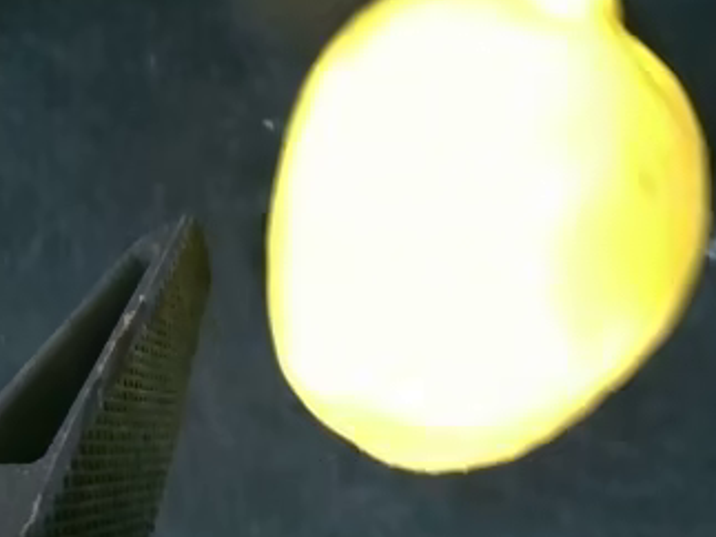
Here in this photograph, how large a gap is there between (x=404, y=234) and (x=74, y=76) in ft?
0.276

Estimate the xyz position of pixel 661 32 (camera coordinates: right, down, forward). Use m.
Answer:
(0.057, -0.044, 0.129)

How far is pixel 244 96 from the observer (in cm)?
14.2

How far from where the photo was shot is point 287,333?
0.362 feet

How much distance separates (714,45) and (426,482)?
4.52 inches

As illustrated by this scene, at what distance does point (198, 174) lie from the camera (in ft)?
0.488

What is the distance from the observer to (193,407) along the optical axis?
0.170m

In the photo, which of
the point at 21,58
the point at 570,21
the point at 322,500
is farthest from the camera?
the point at 322,500

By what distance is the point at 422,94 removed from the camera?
9.2 centimetres

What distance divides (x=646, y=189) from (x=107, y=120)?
0.105m

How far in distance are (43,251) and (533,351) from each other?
0.111 metres

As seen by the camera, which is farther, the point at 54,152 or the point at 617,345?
the point at 54,152

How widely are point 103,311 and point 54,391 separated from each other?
0.55 inches

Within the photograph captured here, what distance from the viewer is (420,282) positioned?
97mm

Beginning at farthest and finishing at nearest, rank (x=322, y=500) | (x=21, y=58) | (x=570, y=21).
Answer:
(x=322, y=500), (x=21, y=58), (x=570, y=21)

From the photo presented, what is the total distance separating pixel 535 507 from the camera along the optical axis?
0.567 ft

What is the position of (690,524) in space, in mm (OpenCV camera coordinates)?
(82, 63, 171)

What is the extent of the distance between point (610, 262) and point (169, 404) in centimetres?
6.5

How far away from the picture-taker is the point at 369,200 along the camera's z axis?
9.7cm

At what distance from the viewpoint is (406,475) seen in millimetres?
173

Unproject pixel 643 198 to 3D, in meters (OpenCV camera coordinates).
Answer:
(0.038, -0.009, 0.091)

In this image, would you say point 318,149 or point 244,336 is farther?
point 244,336

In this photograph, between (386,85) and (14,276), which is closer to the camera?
(386,85)
